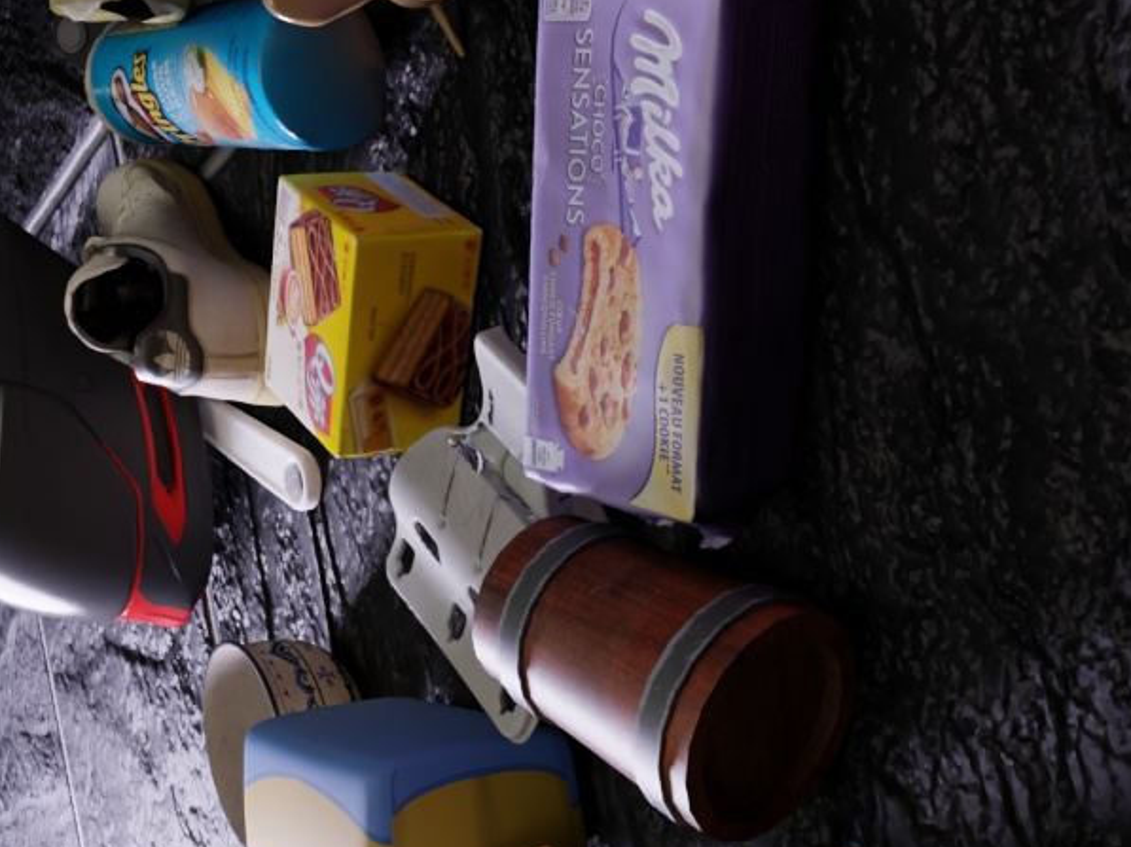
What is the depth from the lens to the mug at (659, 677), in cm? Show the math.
Edges: (478, 588), (836, 750)
Real size across the view ≈ 13.4 cm
Size in pixels = √((836 − 478)² + (750 − 588)²) = 393 px
Focal length ≈ 1740 px
Distance from the camera = focal length × real size ÷ size in pixels = 1740 × 13.4 ÷ 393 = 59.3 cm
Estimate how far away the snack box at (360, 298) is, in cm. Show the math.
Edges: (369, 173), (369, 458)
Real size across the view ≈ 12.6 cm
Size in pixels = 458 − 173 = 285 px
Distance from the camera = focal length × real size ÷ size in pixels = 1740 × 12.6 ÷ 285 = 76.9 cm
